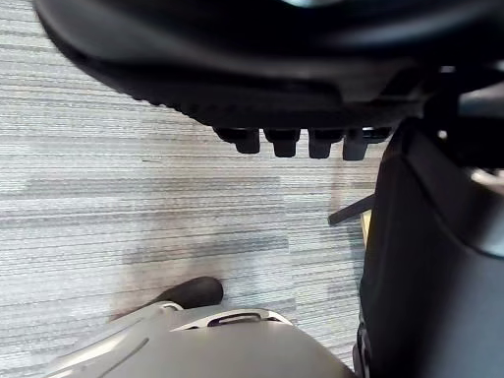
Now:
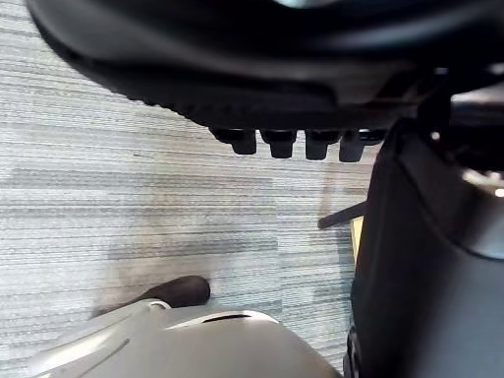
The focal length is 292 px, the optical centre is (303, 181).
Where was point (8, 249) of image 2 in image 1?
[26, 258]
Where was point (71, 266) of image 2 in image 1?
[87, 272]
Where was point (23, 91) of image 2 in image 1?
[33, 104]
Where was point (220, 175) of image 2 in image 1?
[228, 176]
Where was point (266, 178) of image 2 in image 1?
[274, 177]
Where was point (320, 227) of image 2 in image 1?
[331, 224]
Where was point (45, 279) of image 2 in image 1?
[63, 285]
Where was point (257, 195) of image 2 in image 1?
[266, 194]
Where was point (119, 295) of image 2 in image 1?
[134, 299]
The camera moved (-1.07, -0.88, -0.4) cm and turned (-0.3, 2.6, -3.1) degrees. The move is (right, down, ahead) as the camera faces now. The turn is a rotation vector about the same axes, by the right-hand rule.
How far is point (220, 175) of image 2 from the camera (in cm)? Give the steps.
Match in image 1: (228, 176)
Lens distortion: small
With the camera's turn undone = (228, 176) rotated by (0.3, -2.6, 3.1) degrees = (214, 170)
Shift in x = 214 - 220 = -6 px, too small to triangulate
Depth ≈ 54.8 cm
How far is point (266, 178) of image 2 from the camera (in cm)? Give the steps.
Match in image 1: (274, 177)
Lens distortion: small
With the camera's turn undone = (274, 177) rotated by (0.3, -2.6, 3.1) degrees = (261, 174)
Shift in x = 261 - 266 = -5 px, too small to triangulate
Depth ≈ 58.0 cm
